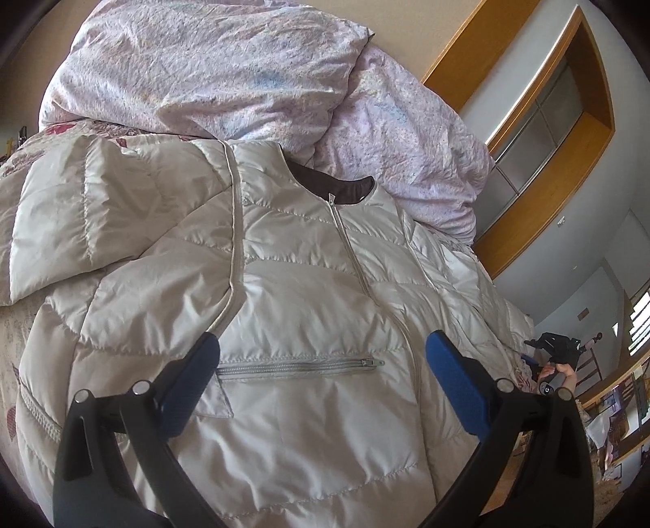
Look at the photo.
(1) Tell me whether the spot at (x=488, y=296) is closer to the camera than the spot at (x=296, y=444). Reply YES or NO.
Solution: NO
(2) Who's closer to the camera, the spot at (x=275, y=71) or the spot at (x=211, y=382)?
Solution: The spot at (x=211, y=382) is nearer.
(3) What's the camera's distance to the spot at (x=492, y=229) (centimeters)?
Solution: 148.8 cm or so.
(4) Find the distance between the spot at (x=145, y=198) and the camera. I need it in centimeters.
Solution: 19.4 cm or so.
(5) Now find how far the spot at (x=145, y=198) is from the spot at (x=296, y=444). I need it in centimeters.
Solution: 24.6 cm
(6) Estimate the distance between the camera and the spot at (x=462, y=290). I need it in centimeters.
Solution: 38.7 cm, roughly.
